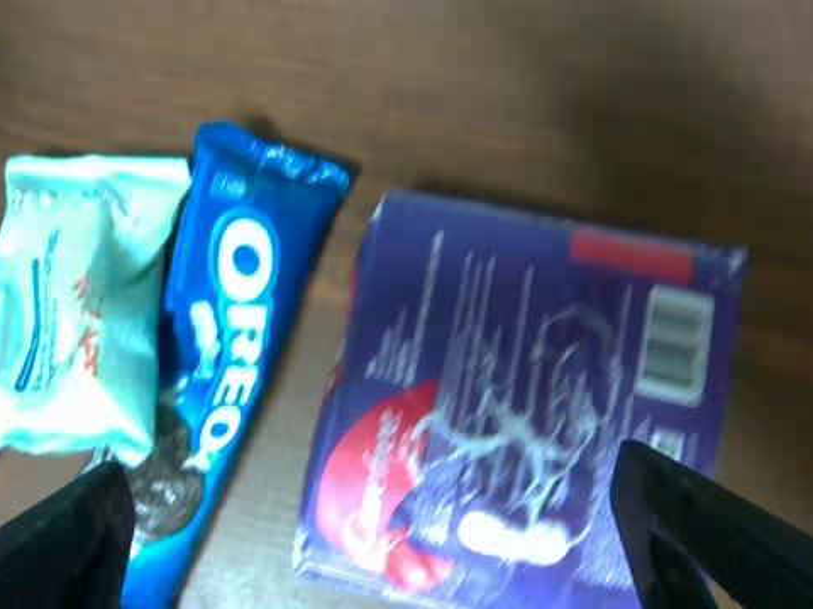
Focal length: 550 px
Prompt: Loading items starting from the right side of the image, is the Oreo packet at (224, 366) loaded before or after the barcode at (676, 339)?
Response: after

Prompt: If the Oreo packet at (224, 366) were shoved to the right across the picture, would it head toward the edge or the middle?
Response: the middle

Prompt: Relative to the purple packet at (532, 389), is a leftward gripper move in the camera view a move away from or toward it?
Response: away from

Prompt: Which of the barcode at (676, 339) or the purple packet at (532, 389) could be slid left, as the camera sees it, without getting any closer to the other?
Response: the purple packet

